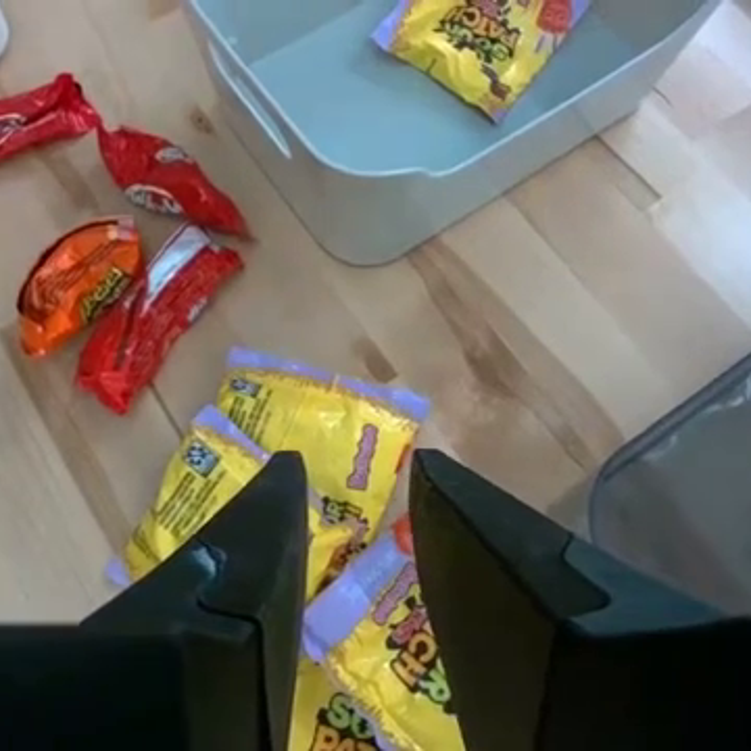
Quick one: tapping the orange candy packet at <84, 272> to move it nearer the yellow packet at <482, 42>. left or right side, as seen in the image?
left

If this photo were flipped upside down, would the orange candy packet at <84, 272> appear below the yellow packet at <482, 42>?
no

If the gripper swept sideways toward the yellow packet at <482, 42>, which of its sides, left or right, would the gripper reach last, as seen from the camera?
right

